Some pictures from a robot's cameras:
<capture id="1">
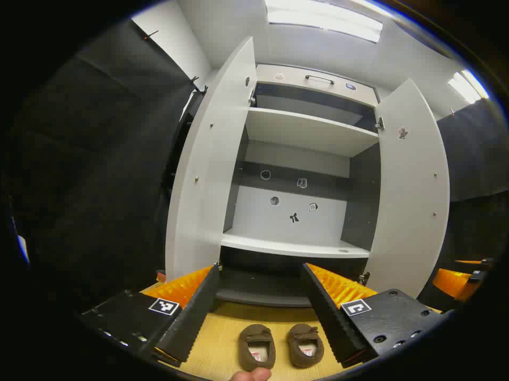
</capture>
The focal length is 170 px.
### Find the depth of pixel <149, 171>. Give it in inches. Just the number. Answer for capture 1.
34.1

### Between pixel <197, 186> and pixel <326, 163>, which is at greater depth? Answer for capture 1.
pixel <326, 163>

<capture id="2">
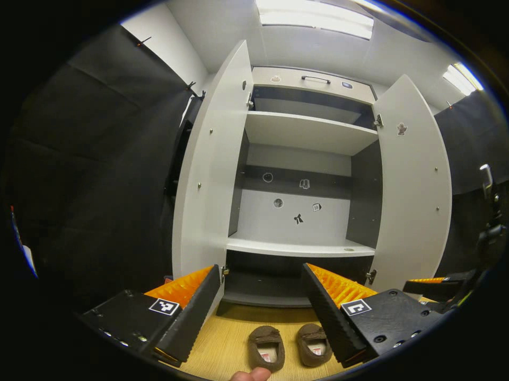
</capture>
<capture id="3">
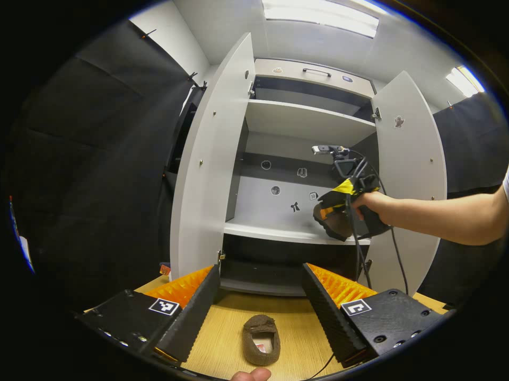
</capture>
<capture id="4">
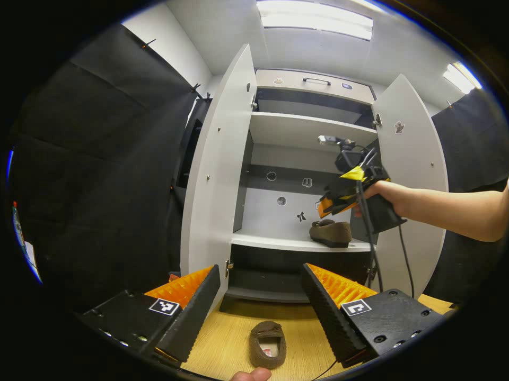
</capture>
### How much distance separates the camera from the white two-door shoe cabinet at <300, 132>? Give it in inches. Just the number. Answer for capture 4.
25.3

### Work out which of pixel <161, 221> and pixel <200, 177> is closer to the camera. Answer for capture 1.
pixel <200, 177>

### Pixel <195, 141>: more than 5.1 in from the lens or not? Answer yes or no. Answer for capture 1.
yes

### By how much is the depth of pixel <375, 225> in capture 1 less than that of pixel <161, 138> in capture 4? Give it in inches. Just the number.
18.5

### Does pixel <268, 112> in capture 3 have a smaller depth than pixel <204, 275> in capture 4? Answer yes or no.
no

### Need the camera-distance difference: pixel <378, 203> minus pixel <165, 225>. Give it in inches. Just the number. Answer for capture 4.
-29.4

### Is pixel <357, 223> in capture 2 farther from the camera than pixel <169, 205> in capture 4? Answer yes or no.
no

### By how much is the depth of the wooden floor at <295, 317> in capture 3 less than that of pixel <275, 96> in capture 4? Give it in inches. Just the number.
10.1

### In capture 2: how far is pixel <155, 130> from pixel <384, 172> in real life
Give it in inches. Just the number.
46.9

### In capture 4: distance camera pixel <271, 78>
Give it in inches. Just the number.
23.2

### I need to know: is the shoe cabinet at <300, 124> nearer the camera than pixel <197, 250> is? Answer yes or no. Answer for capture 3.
no

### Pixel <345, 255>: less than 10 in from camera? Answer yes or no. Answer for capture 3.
no

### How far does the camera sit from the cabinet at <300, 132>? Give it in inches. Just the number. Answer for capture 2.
24.2

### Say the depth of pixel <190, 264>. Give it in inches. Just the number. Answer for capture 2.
8.4

